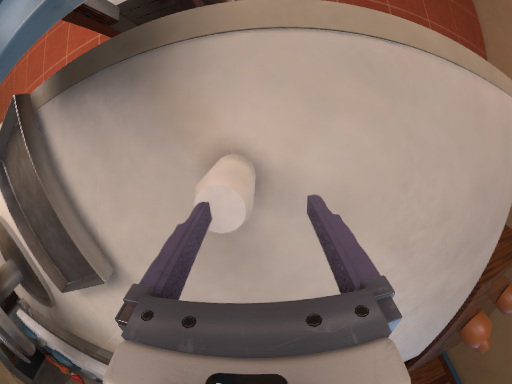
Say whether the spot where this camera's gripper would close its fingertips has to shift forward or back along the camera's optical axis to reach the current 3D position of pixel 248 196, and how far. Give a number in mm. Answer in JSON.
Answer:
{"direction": "forward", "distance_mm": 46}

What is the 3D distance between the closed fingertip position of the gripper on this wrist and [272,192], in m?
0.172

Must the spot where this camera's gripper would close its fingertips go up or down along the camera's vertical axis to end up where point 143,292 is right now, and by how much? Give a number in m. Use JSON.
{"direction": "down", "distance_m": 0.029}

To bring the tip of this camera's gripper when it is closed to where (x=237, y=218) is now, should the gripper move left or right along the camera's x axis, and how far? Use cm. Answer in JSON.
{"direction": "left", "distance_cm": 2.1}

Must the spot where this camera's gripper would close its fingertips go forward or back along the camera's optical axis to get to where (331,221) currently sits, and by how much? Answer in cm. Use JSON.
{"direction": "back", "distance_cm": 4.9}

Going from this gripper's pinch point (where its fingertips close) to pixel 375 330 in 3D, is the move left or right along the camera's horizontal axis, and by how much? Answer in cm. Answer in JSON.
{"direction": "right", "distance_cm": 3.1}

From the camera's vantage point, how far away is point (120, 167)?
0.325 metres

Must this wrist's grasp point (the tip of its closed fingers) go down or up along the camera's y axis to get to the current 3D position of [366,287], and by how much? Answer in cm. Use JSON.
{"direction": "down", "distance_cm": 2.5}

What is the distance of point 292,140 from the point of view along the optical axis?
30.6cm

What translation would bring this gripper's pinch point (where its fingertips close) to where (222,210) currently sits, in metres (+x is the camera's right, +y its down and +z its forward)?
(-0.037, 0.006, 0.039)

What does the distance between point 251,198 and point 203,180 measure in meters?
0.055

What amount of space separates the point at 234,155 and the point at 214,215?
12.6 cm

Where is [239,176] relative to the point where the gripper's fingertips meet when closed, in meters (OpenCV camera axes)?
(-0.020, -0.030, 0.053)

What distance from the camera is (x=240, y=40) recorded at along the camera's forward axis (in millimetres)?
250

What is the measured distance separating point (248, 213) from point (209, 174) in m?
0.060

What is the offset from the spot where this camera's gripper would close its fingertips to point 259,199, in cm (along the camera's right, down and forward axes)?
(0.4, 0.0, 17.5)

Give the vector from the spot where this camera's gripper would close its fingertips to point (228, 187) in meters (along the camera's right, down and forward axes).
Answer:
(-0.029, -0.017, 0.030)

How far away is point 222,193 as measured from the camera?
200 millimetres

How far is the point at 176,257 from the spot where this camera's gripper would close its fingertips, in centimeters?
8.6

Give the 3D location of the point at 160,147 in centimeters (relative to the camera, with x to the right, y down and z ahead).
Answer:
(-16.2, -7.5, 31.2)
